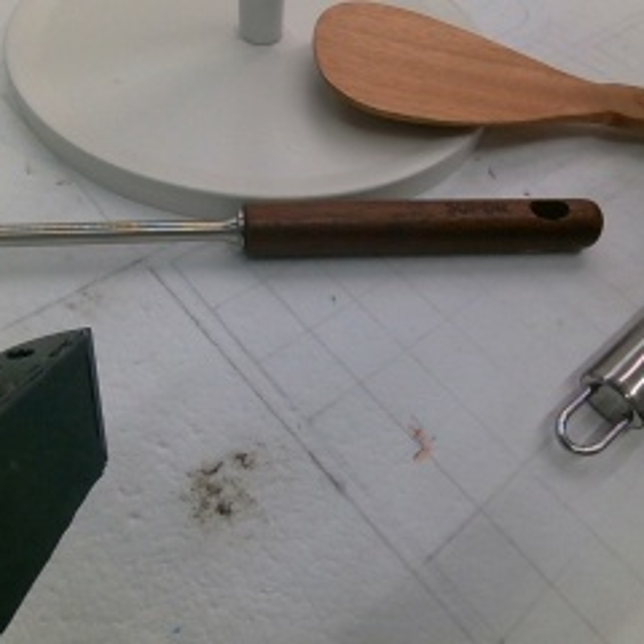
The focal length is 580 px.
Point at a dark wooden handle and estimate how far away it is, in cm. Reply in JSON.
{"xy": [470, 226], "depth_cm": 19.6}
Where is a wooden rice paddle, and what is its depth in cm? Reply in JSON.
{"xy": [411, 68], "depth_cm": 23.3}
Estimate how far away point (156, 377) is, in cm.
16.7
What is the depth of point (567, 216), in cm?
20.1
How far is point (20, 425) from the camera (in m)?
0.071
